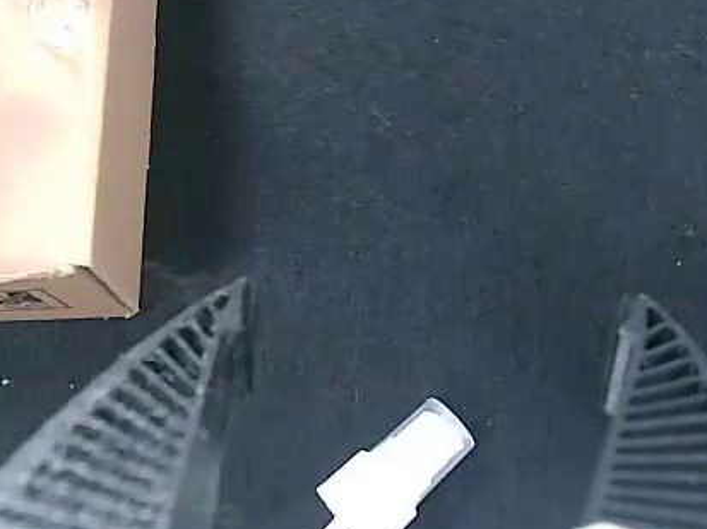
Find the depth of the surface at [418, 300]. about 24.0 cm
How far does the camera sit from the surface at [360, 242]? about 24.6 cm
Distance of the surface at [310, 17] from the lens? about 27.0 cm
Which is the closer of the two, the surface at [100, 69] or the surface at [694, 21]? the surface at [100, 69]
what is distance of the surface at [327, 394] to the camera about 23.3 cm
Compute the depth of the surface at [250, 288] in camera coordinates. about 24.3 cm
